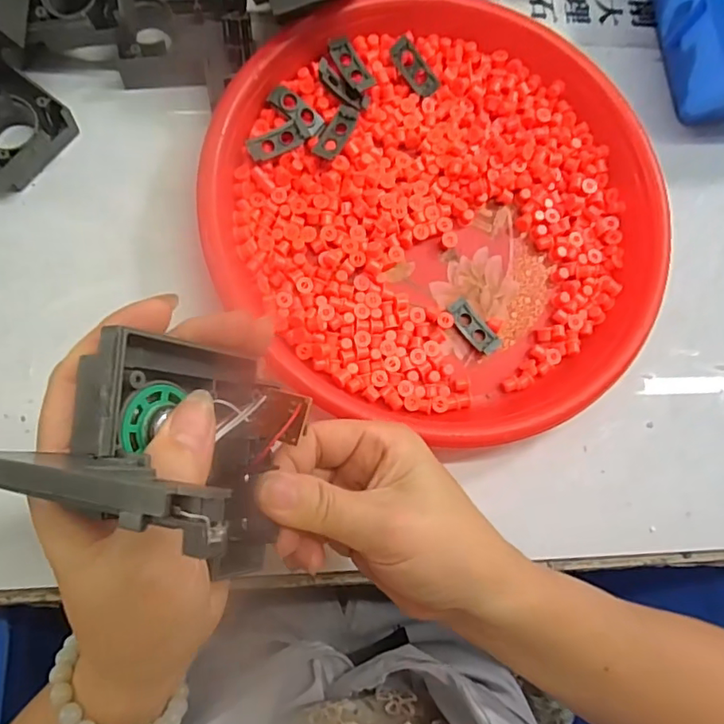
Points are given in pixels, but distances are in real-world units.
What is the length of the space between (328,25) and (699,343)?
0.945ft

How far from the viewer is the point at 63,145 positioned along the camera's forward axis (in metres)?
0.295

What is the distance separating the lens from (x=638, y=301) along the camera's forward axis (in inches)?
12.36

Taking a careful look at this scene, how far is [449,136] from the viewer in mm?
331

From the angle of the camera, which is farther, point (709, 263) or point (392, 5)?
point (709, 263)

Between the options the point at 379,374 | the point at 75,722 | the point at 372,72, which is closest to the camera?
the point at 75,722

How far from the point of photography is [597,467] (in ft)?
1.039

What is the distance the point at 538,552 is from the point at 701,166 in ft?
0.896

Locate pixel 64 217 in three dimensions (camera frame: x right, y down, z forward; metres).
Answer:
(-0.164, -0.079, 0.292)

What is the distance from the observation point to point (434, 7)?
33.2cm

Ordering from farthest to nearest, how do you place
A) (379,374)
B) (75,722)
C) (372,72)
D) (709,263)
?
(709,263), (372,72), (379,374), (75,722)

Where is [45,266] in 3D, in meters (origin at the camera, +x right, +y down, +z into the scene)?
(-0.172, -0.051, 0.285)

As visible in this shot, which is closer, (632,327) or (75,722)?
(75,722)

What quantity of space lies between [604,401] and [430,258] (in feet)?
0.429

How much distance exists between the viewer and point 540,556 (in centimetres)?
30.0

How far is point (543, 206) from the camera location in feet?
1.091

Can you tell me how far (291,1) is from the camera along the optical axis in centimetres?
27.8

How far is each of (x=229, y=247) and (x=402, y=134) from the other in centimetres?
12.6

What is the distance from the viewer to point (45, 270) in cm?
28.4

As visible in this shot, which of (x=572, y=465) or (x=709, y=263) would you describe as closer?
(x=572, y=465)

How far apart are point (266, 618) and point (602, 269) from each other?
0.303m

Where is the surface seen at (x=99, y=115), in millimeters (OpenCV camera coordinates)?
(-150, -138, 306)

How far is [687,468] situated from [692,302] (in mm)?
104
